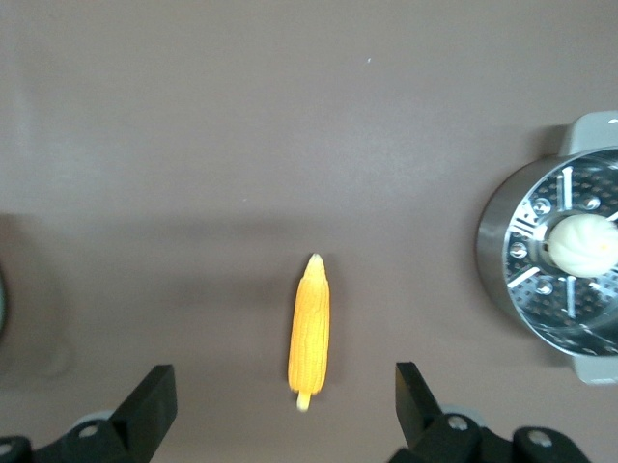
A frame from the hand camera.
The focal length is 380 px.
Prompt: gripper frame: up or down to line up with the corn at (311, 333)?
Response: It's down.

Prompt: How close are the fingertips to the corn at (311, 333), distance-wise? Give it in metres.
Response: The gap is 0.308 metres.

